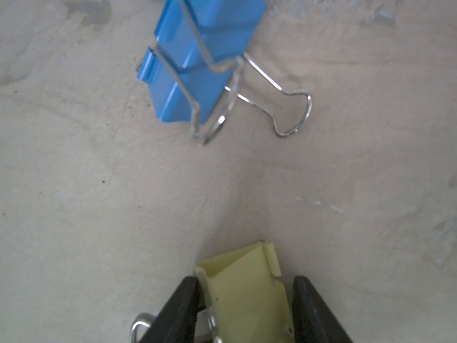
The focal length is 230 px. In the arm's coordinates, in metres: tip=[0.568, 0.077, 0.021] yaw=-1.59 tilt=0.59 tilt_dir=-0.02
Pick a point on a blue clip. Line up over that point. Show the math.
Blue clip: at (208, 22)
Spot straight below the gripper: (247, 292)
Error right in the picture ≈ -0.014 m
Error up in the picture ≈ 0.088 m
Picture right, in the arm's axes = (cos(yaw), sin(yaw)) = (cos(-1.59), sin(-1.59)) = (-0.019, -1.000)
Picture up, in the arm's axes = (-sin(yaw), cos(yaw)) = (1.000, -0.019)
Move = error right × picture right + error up × picture up = -0.014 × (-0.019, -1.000) + 0.088 × (1.000, -0.019) = (0.088, 0.012) m
New position = tip + move = (0.568, 0.077) + (0.088, 0.012) = (0.656, 0.089) m
Length of the move = √(0.088² + 0.012²) = 0.089 m
Lined up before the move (within 0.02 m)? 0.089 ≥ 0.02, so no
